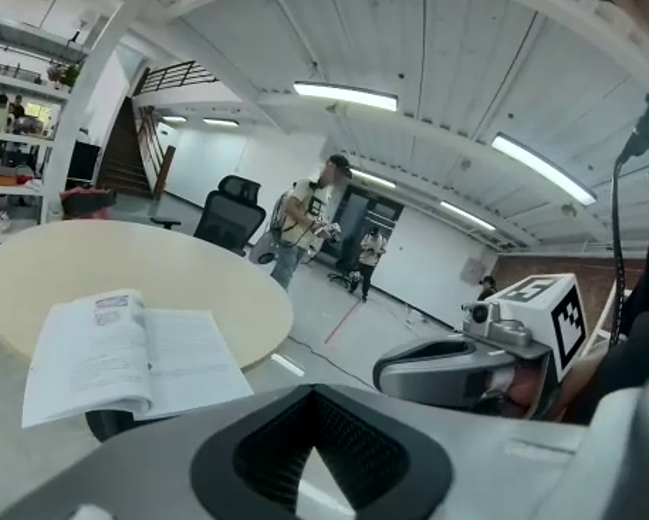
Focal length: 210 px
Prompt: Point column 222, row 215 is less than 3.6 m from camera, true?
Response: yes

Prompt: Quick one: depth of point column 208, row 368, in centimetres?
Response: 30.1

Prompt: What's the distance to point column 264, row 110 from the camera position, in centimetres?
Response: 351.3

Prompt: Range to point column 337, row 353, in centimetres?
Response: 196.7

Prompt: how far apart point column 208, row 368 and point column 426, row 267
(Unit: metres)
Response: 5.434

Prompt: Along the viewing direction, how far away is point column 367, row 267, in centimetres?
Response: 437.9

